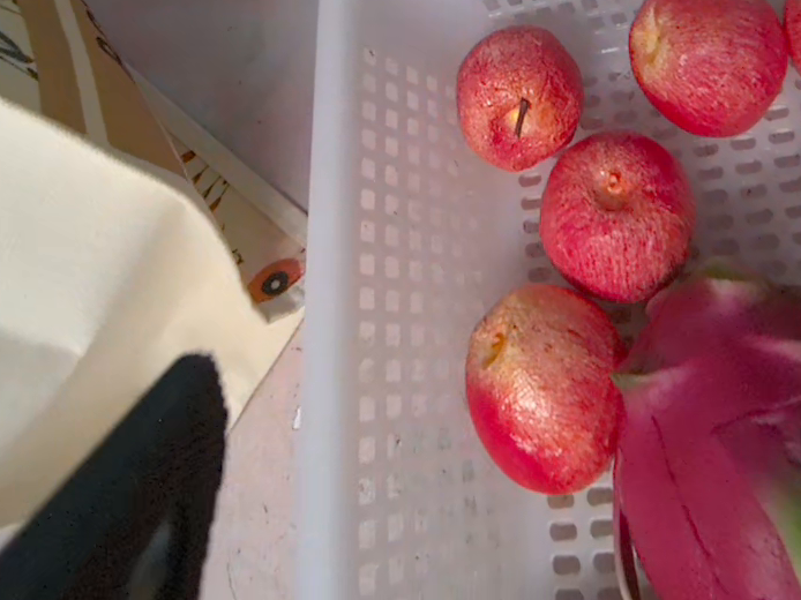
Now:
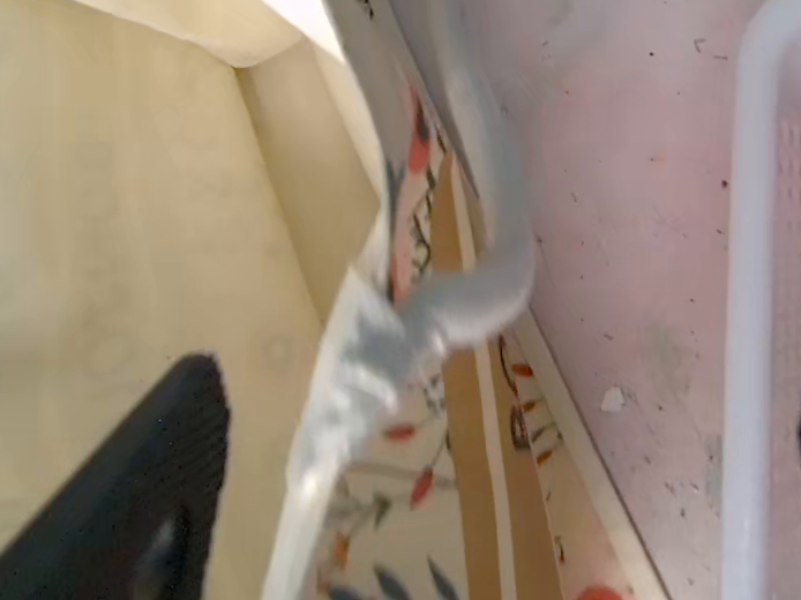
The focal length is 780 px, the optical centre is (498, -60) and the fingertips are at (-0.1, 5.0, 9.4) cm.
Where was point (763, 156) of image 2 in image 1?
[343, 70]
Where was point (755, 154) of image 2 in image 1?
[337, 69]
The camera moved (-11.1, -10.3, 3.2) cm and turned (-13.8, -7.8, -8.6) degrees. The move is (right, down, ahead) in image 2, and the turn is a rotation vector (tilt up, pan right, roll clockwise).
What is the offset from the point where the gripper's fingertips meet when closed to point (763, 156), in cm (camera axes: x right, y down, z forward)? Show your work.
In image 1: (343, 70)
Lens distortion: small
Without the rotation = (343, 70) rotated by (13.8, 7.8, 8.6) degrees = (449, -135)
Disparity in x = 449 - 763 = -314 px
Pixels from centre = 449 - 498 = -49 px
Depth = (focal length * move right - pixels from centre * move ahead) / disparity = (780 * (-11.1) - (-49) * 3.2) / (-314) = (-8658 - (-156.8)) / (-314) = -8501.2 / (-314) = 27.1 cm
Right of the camera ~ 9.2 cm
Down from the camera ~ 7.0 cm
Offset = (right, down, depth) - fingertips = (9.2, 7.0, 27.1) - (-0.1, 5.0, 9.4) = (9.3, 2.0, 17.7) cm
Between the fingers? no
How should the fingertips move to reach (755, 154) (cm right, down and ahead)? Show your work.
In image 1: (337, 69)
Lens distortion: small
Without the rotation = (337, 69) rotated by (13.8, 7.8, 8.6) degrees = (443, -137)
Disparity in x = 443 - 755 = -312 px
Pixels from centre = 443 - 498 = -55 px
Depth = (focal length * move right - pixels from centre * move ahead) / disparity = (780 * (-11.1) - (-55) * 3.2) / (-312) = (-8658 - (-176)) / (-312) = -8482 / (-312) = 27.2 cm
Right of the camera ~ 8.9 cm
Down from the camera ~ 6.9 cm
Offset = (right, down, depth) - fingertips = (8.9, 6.9, 27.2) - (-0.1, 5.0, 9.4) = (9.0, 1.9, 17.8) cm
Between the fingers? no
